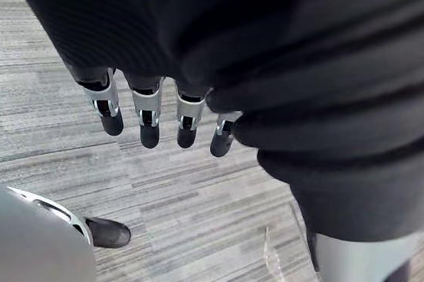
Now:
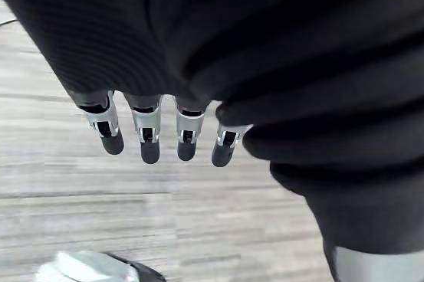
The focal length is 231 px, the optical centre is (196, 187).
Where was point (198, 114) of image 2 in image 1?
on the gripper
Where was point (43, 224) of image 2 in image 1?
hidden
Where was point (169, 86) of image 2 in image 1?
on the gripper
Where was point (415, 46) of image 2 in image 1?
on the gripper
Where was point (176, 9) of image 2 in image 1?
on the gripper
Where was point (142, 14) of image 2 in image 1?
on the gripper
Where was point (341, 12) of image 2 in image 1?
on the gripper
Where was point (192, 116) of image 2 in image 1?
on the gripper
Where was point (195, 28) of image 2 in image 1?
on the gripper
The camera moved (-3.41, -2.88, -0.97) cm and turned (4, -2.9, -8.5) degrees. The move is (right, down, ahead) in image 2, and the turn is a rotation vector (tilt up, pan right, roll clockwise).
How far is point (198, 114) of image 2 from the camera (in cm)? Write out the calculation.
Match in image 1: it moves with the camera, so can't triangulate
Estimated depth ≈ 14.3 cm
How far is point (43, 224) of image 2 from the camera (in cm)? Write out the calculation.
Match in image 1: hidden, so can't triangulate
Estimated depth ≈ 54.8 cm
